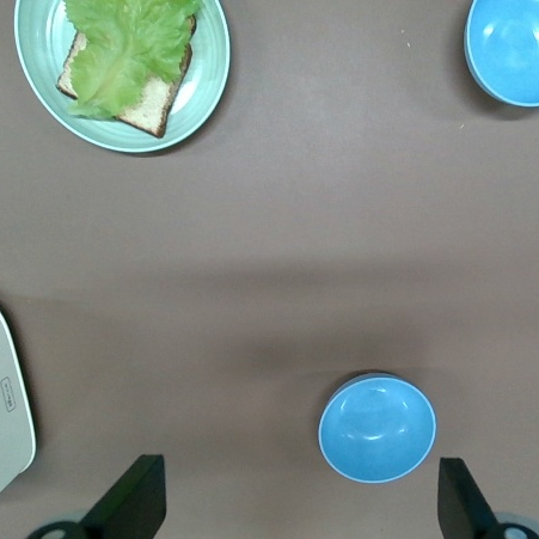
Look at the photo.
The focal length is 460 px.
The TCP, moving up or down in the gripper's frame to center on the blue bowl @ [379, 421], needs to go 131 millimeters down.
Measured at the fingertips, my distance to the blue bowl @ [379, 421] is 418 millimeters.
